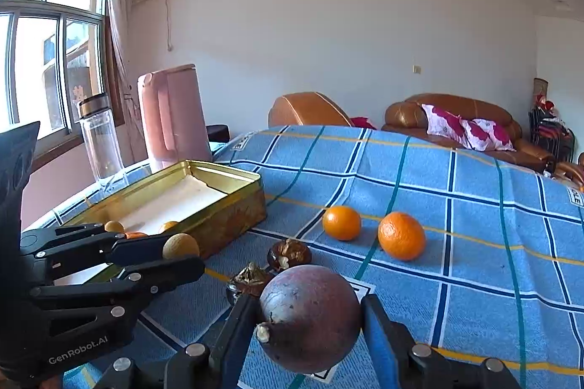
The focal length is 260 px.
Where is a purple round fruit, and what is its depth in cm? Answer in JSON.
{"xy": [309, 318], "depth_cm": 9.7}
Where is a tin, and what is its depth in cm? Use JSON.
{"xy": [219, 169], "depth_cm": 34.5}
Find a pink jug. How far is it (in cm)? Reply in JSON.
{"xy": [173, 116], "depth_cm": 38.5}
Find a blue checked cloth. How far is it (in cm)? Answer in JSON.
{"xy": [492, 280], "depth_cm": 19.5}
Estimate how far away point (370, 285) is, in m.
0.210
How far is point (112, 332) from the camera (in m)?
0.081
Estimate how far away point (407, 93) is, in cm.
236.3
